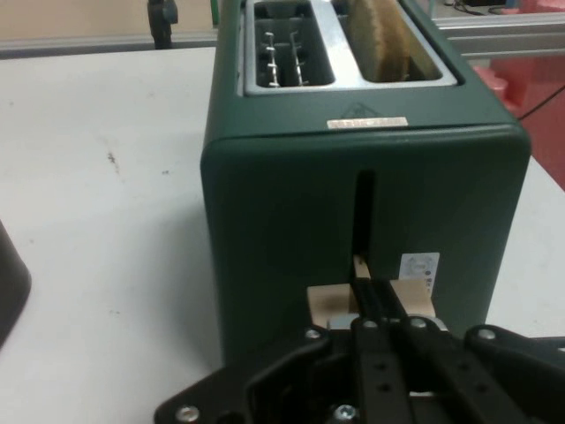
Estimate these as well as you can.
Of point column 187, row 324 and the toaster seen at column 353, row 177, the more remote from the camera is point column 187, row 324.
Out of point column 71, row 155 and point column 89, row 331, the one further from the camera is point column 71, row 155.
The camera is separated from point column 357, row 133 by 204 mm.
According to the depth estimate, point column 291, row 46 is 361 mm from the camera.
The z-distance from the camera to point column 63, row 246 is 415 mm.
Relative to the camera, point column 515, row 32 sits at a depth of 981 mm.
